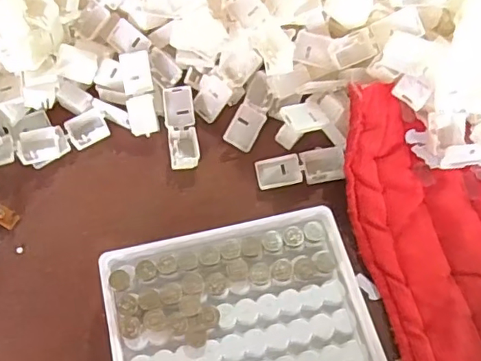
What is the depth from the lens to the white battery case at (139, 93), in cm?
36.2
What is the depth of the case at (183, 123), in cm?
35.8
